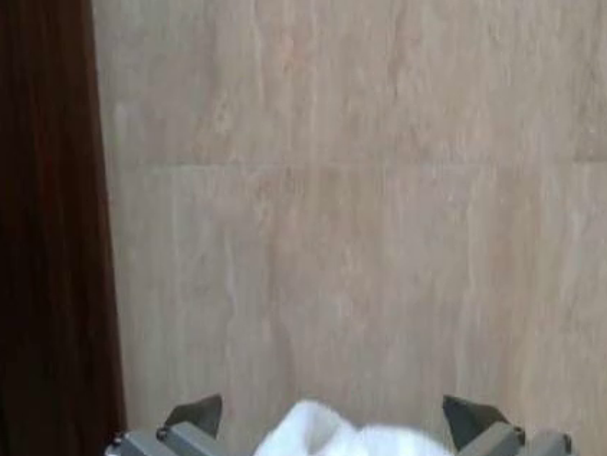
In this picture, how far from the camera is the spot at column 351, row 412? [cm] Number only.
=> 44.8
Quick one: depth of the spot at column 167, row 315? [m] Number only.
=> 0.434
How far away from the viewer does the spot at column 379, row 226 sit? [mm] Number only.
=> 418
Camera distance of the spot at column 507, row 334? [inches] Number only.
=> 17.1
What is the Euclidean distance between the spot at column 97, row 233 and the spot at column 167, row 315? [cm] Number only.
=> 8.4
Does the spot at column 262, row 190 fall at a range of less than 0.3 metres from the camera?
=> no
